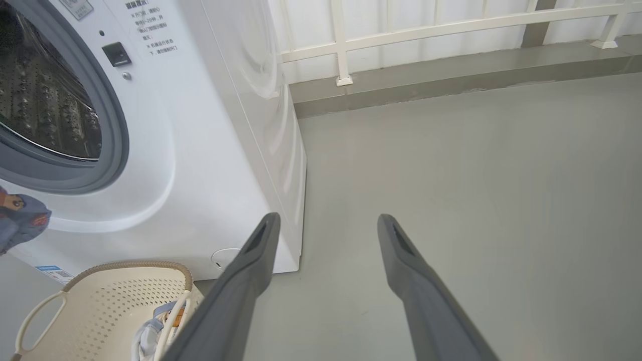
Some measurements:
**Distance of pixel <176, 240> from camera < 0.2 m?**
no

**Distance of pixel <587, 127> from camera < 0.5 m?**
no

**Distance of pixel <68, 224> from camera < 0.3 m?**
no

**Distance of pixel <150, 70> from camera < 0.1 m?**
no

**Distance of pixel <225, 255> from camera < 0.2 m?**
no

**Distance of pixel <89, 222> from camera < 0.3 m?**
no

